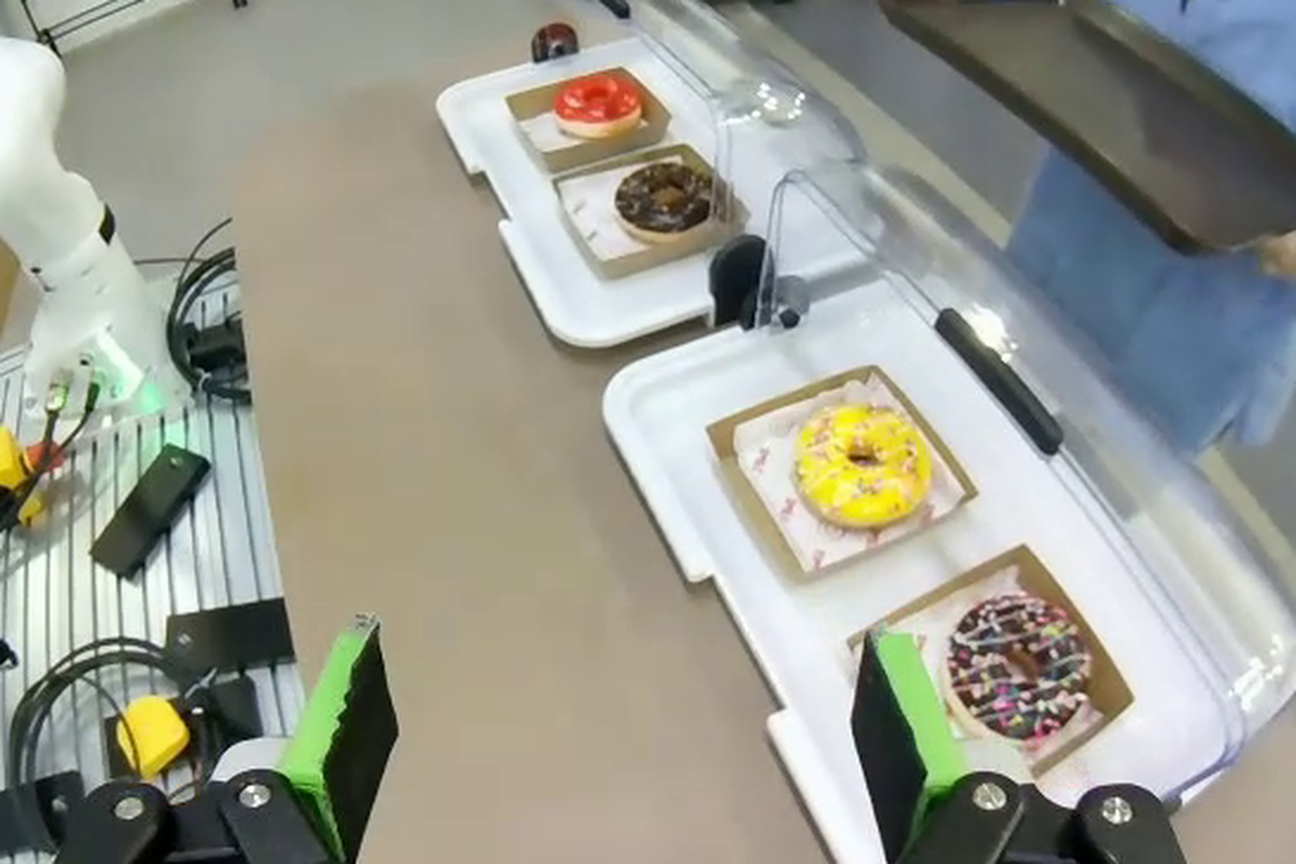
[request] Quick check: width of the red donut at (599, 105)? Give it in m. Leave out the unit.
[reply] 0.089
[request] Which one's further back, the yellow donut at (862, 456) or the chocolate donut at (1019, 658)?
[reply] yellow donut
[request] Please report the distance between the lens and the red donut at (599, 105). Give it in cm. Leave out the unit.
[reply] 85.4
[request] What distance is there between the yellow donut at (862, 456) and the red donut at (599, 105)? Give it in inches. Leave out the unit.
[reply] 18.9
